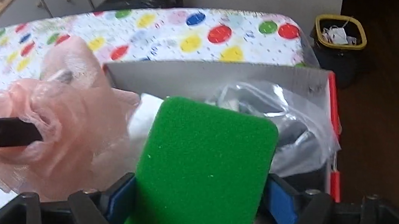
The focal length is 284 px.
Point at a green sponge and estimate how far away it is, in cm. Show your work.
Location: (205, 177)
Opposite edges: (136, 169), (259, 204)
Size in the image = sqrt((259 - 136)^2 + (204 - 169)^2) = 128 px
Real size: about 6.1 cm
Depth = focal length * real size / size in the image = 284 * 6.1 / 128 = 13.5 cm
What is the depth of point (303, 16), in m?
1.247
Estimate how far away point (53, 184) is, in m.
0.165
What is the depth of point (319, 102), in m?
0.307
